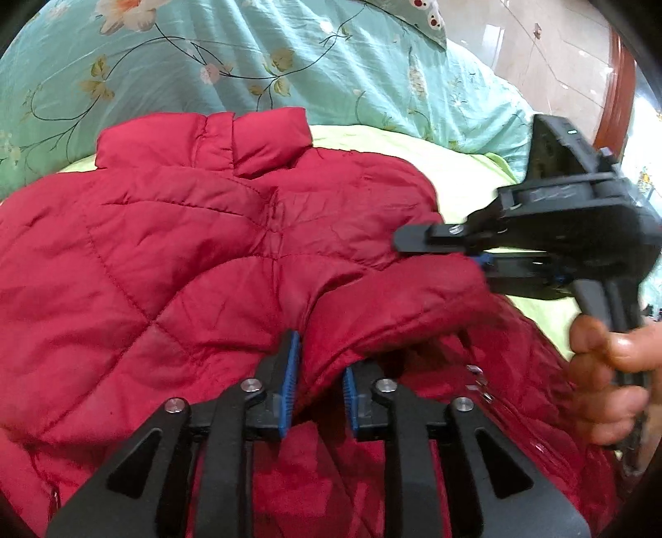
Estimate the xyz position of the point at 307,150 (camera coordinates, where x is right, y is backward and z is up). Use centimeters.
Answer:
(-1.4, -28.4, 14.5)

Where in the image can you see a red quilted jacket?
(174, 265)

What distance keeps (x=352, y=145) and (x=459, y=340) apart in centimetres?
32.8

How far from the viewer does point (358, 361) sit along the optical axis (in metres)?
0.093

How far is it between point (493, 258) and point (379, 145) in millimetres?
324

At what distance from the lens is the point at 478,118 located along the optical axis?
516mm

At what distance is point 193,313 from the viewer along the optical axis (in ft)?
0.403

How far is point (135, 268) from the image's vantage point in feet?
0.377

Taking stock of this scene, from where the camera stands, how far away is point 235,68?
0.841ft

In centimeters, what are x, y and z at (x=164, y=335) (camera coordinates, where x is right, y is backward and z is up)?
(-8.1, -11.3, -3.3)

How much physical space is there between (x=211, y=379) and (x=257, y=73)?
374mm

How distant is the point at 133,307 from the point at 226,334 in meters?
0.055

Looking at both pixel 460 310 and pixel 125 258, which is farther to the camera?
pixel 125 258

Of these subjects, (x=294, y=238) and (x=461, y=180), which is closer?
(x=294, y=238)

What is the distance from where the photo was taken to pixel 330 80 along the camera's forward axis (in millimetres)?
328

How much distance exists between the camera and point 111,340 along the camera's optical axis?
98mm

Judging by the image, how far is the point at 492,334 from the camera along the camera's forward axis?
16.2 centimetres

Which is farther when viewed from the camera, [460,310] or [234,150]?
[234,150]
